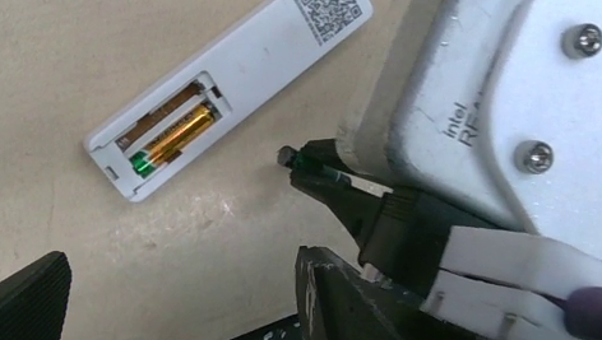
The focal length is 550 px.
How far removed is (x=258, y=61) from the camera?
246 millimetres

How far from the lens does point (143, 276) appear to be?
25.7cm

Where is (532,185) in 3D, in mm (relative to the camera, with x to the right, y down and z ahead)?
(37, 2, 96)

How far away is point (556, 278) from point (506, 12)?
0.043m

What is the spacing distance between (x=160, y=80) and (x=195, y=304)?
0.115 metres

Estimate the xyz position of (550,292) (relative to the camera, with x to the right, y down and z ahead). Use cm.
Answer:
(3.8, 1.9, 9.1)

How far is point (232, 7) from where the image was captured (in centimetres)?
25.8

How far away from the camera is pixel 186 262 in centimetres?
26.7

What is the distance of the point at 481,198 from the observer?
0.097 meters

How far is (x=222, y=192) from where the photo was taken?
271mm

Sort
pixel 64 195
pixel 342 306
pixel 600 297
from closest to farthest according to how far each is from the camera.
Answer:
1. pixel 600 297
2. pixel 342 306
3. pixel 64 195

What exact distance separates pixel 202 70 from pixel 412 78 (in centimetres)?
15.6

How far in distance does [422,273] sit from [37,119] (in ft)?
0.564

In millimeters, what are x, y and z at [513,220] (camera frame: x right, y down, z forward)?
(35, 9, 99)

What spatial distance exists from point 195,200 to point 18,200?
0.269ft

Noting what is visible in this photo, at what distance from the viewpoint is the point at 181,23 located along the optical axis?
0.247 meters

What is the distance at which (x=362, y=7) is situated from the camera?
0.268 m

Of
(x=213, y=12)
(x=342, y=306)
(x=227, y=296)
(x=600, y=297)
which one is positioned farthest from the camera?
(x=227, y=296)

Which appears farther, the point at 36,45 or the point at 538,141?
the point at 36,45

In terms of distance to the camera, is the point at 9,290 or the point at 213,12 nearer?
the point at 9,290

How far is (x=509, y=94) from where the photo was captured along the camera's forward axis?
9.4 cm

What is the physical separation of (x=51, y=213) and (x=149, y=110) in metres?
0.065

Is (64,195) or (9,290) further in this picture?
(64,195)
